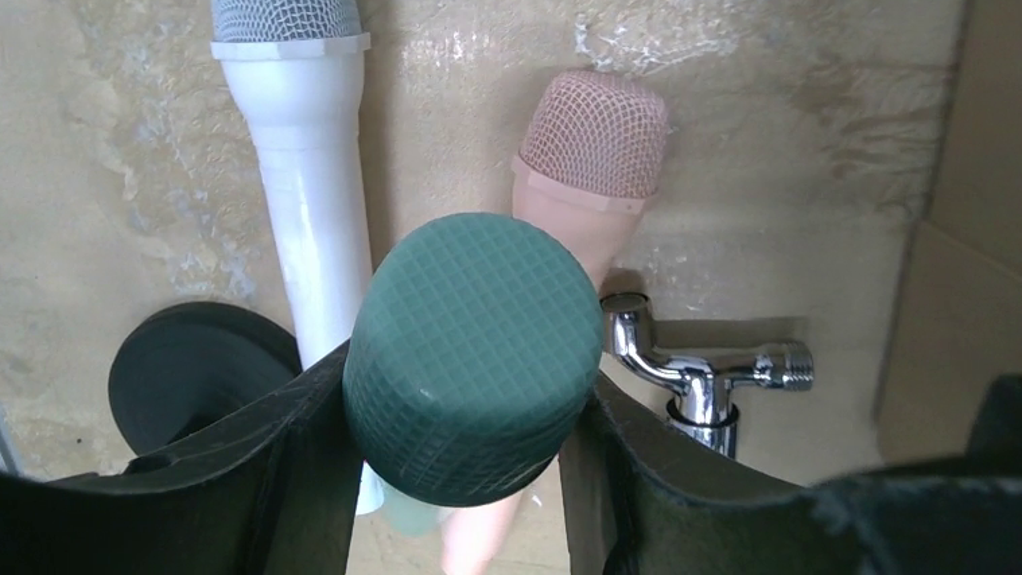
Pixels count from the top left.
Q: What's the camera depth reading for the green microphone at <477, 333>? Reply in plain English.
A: The camera's distance to the green microphone at <477, 333> comes out to 9.4cm.
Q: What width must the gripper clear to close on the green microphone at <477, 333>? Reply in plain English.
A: Edge to edge, the green microphone at <477, 333> spans 4.1cm.
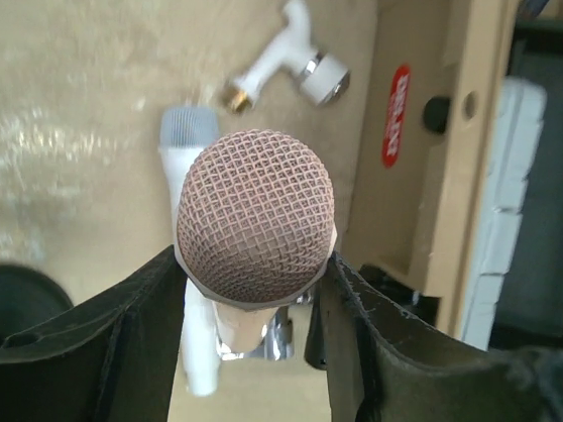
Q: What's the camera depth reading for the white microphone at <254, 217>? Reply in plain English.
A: The camera's distance to the white microphone at <254, 217> comes out to 10.8cm.
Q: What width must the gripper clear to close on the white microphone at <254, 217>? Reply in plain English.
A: Edge to edge, the white microphone at <254, 217> spans 4.4cm.
